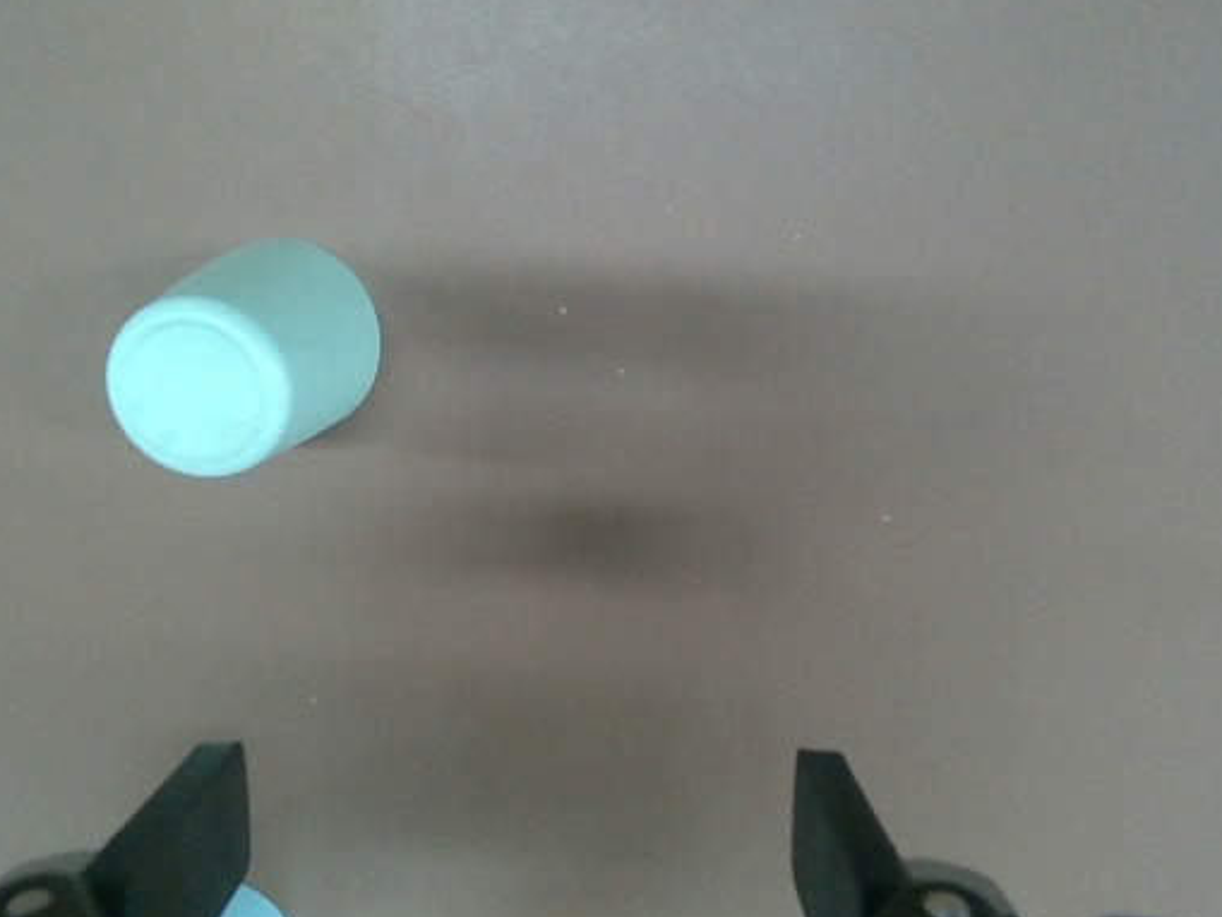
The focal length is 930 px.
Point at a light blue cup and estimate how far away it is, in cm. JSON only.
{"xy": [253, 356], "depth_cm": 27.2}
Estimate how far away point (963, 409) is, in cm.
36.1
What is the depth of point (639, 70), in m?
0.326
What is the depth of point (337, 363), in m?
0.316
